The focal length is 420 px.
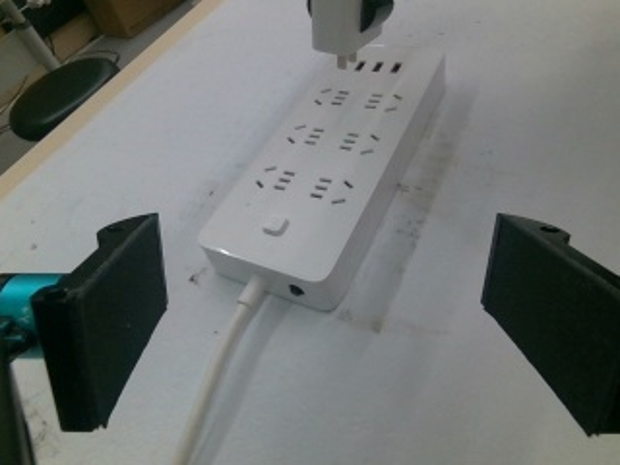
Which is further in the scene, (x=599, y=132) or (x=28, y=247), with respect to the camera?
(x=28, y=247)

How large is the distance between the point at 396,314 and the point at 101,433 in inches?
6.54

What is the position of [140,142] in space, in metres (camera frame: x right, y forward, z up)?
(-0.156, 0.379, 0.083)

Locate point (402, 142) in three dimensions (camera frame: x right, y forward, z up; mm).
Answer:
(56, 263, 56)

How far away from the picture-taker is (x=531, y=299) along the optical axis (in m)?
0.093

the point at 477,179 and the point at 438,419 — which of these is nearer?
the point at 438,419

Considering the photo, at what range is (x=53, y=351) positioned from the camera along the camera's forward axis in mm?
67

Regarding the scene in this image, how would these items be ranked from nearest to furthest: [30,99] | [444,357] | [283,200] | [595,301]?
[595,301] < [444,357] < [283,200] < [30,99]

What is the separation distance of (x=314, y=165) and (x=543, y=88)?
0.178m

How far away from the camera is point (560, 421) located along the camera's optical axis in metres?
0.177

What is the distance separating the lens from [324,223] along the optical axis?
0.757 feet

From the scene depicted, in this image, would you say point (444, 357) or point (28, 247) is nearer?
point (444, 357)

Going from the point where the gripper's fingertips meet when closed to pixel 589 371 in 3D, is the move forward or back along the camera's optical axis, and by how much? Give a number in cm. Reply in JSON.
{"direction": "back", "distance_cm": 3.8}

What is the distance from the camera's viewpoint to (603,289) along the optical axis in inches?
2.88

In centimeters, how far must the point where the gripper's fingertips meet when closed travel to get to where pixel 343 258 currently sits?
10.8

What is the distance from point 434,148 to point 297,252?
0.437 feet

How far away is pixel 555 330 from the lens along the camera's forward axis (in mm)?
85

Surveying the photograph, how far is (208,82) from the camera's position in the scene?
42.0 centimetres

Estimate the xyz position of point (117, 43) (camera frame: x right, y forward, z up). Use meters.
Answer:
(-1.109, 2.346, 1.086)

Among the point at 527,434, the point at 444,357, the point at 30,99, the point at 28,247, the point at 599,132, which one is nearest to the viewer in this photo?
the point at 527,434

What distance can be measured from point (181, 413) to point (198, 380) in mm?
18

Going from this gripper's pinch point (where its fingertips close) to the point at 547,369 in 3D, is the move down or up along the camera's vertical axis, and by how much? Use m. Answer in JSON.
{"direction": "down", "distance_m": 0.020}

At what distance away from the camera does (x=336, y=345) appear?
0.711 ft

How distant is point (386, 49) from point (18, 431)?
1.108 feet

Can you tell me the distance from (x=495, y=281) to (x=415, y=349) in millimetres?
108

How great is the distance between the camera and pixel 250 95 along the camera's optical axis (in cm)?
38.4

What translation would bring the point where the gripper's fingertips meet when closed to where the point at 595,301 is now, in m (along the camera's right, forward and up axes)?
(0.046, -0.039, -0.004)
